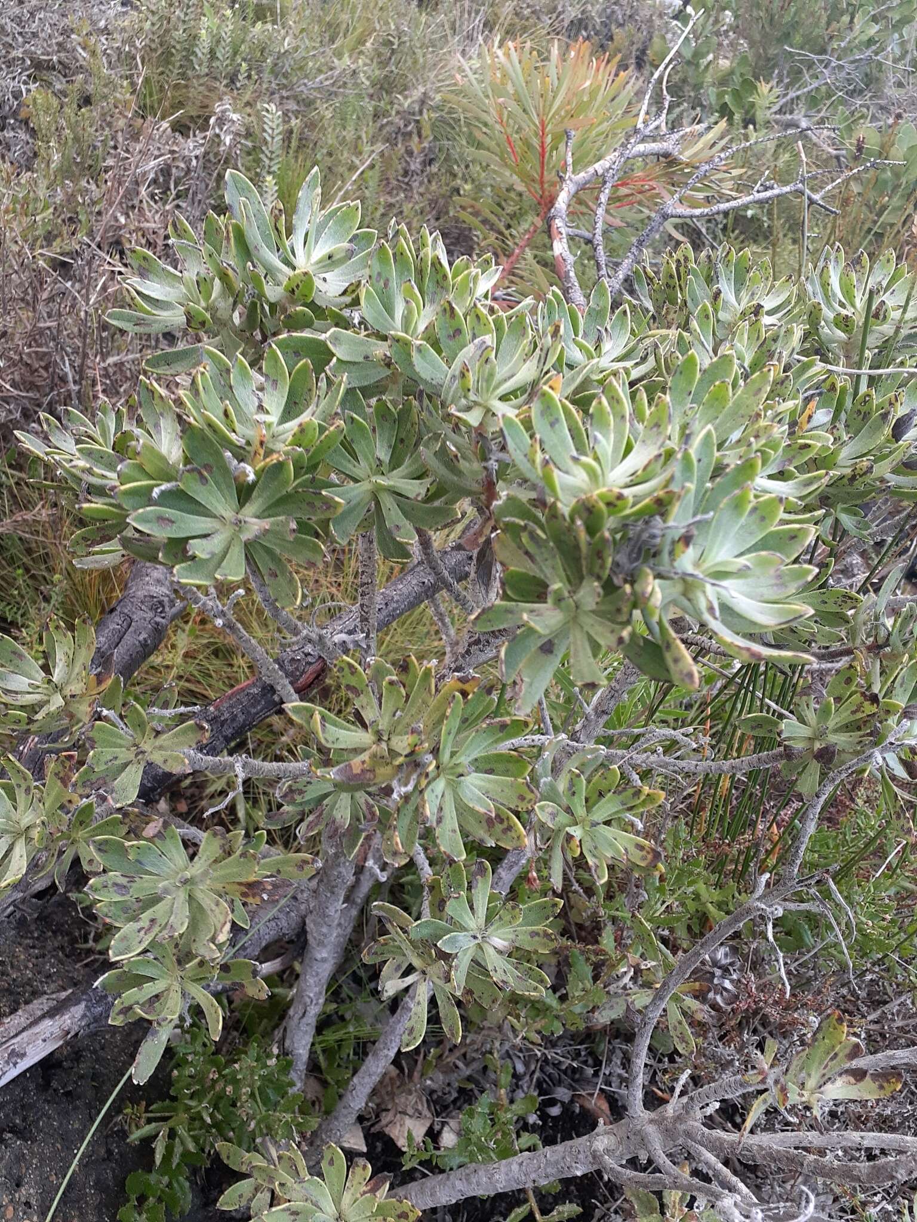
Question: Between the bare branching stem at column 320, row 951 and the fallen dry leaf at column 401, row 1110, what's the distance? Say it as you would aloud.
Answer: twenty-two centimetres

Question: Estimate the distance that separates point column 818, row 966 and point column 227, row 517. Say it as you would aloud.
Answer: seventy-five centimetres

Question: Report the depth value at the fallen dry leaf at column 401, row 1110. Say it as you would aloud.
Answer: one hundred one centimetres

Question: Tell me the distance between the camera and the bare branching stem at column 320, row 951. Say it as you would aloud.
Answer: eighty-nine centimetres

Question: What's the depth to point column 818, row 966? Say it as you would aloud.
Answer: one hundred four centimetres

